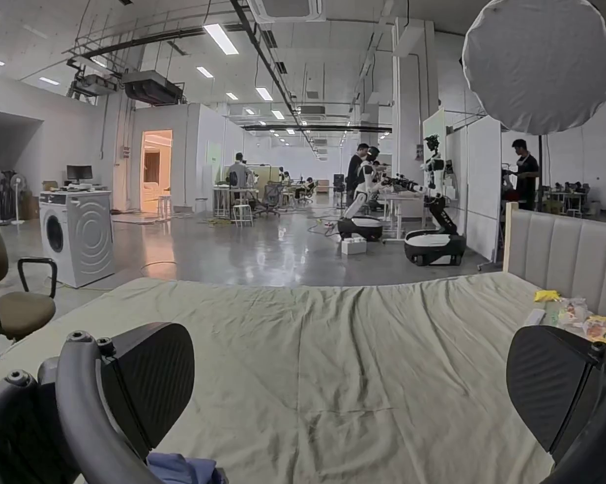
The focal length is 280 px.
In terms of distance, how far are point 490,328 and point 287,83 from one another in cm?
833.5

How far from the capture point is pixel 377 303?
3.585 feet

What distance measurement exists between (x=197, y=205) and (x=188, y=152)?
1.373 m

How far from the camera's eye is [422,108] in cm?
541.4

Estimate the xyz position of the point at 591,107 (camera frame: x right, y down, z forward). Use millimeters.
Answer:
(1416, -603, 745)

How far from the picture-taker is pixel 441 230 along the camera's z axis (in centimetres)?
308.2

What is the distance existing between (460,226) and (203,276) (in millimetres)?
3438

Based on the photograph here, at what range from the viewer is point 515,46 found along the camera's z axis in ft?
2.590

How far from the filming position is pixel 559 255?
32.68 inches

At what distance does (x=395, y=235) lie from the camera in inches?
174.52

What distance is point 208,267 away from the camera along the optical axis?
3247 mm

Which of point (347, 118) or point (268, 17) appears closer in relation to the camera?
point (268, 17)

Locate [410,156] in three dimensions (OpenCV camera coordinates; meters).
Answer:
(2.298, -1.815, 5.481)

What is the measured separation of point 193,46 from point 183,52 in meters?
0.457

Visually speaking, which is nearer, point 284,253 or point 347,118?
point 284,253

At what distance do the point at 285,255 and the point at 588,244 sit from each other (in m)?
3.439

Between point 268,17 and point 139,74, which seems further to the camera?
point 139,74

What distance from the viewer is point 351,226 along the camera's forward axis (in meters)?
4.227

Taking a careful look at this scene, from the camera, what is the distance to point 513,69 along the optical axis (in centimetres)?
88.5

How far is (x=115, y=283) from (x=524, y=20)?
11.669 ft

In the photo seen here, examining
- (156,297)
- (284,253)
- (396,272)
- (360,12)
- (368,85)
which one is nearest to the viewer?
(156,297)

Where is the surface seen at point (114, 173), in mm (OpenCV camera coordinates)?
(-4943, -1487, 6151)

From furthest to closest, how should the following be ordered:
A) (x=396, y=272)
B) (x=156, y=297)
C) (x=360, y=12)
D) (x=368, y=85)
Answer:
(x=368, y=85), (x=360, y=12), (x=396, y=272), (x=156, y=297)
